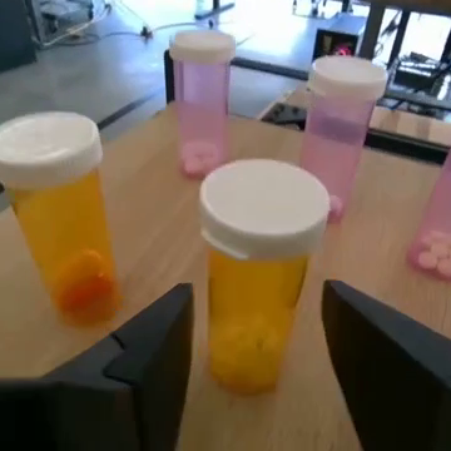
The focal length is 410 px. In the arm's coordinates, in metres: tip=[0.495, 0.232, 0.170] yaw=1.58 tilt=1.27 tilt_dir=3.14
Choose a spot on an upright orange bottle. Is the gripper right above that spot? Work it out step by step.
Upright orange bottle: at (259, 271)
Spot straight below the gripper: (257, 300)
Offset right in the image: about -0.003 m
Offset up in the image: about -0.018 m (as if seen from straight overhead; perspective puts the point's pixel above the landing spot)
Image right, in the arm's axes = (cos(yaw), sin(yaw)) = (cos(1.58), sin(1.58)) = (-0.009, 1.000)
Image up, in the arm's axes = (-sin(yaw), cos(yaw)) = (-1.000, -0.009)
Move = offset right * image right + offset up * image up = -0.003 * (-0.009, 1.000) + (-0.018) * (-1.000, -0.009) = (0.018, -0.003) m
Goal = tip + move = (0.495, 0.232) + (0.018, -0.003) = (0.513, 0.229) m
Length of the move = sqrt(0.018^2 + (-0.003)^2) = 0.018 m
Lined up (within 0.02 m)? 0.018 < 0.02, so yes
